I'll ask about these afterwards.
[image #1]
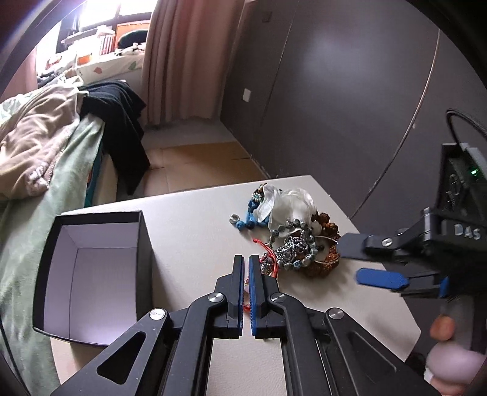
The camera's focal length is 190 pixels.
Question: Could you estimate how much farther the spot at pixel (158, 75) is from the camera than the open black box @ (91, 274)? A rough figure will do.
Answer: 819mm

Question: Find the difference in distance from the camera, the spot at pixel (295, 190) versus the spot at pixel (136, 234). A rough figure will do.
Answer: 80mm

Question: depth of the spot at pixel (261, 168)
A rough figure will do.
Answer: 1131mm

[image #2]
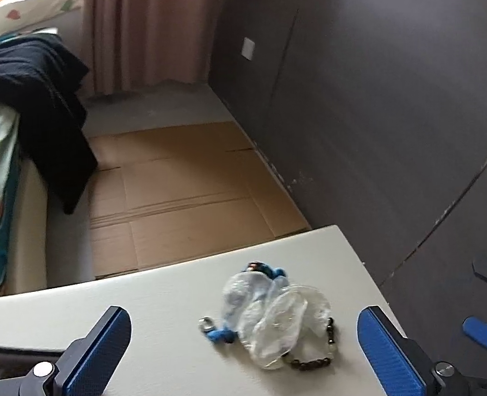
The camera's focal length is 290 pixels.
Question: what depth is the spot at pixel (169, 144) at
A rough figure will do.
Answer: 1139mm

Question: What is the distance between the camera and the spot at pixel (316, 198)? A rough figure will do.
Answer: 900mm

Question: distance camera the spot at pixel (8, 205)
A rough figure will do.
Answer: 436mm

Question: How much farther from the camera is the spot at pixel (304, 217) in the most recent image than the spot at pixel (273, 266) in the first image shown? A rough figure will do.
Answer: 780mm

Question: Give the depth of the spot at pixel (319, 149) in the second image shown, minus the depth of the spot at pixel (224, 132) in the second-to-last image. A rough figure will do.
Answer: -561mm

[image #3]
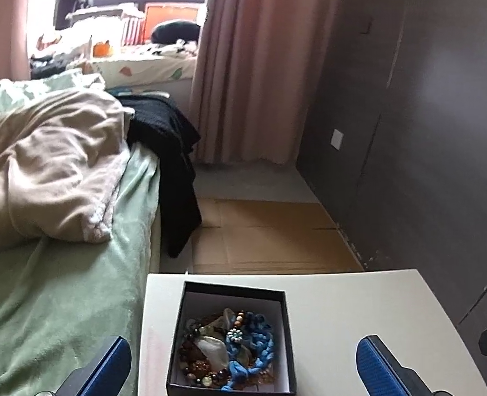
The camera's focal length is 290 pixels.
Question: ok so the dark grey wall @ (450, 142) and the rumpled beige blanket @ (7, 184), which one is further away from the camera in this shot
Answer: The dark grey wall

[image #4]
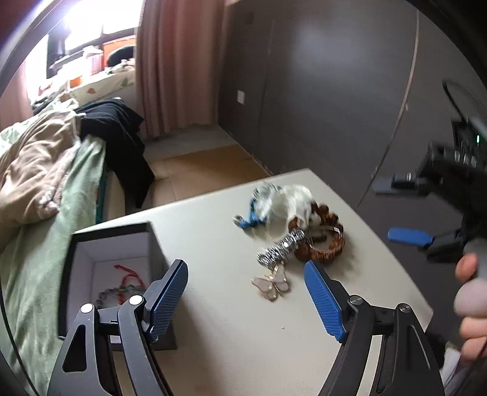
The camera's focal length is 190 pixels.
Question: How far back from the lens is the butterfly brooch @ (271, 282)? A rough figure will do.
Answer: 193mm

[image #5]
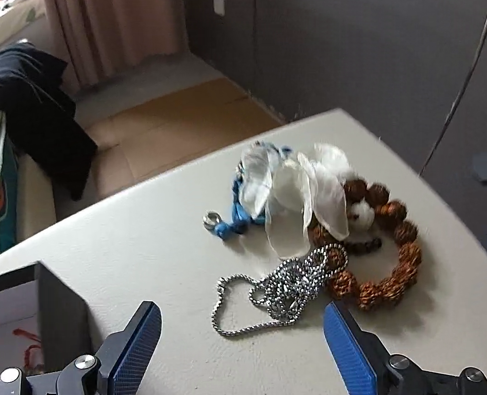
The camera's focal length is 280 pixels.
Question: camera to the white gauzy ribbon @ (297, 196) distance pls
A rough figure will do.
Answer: 189mm

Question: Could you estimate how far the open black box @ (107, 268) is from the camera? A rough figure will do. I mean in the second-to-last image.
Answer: 175mm

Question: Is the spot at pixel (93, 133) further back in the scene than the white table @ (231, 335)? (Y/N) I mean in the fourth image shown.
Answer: Y

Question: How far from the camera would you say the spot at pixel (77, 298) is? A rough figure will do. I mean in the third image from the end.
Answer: 290mm

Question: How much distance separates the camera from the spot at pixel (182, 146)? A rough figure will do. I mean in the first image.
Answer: 1171mm

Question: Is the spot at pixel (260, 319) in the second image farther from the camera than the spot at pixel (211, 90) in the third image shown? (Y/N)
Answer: N

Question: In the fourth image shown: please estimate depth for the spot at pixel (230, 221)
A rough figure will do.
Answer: 252mm

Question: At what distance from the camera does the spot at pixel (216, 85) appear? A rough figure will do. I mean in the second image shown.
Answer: 1489mm

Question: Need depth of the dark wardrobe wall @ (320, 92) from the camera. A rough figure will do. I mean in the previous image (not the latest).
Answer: 596mm

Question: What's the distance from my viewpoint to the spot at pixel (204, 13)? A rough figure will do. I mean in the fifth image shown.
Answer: 1144mm

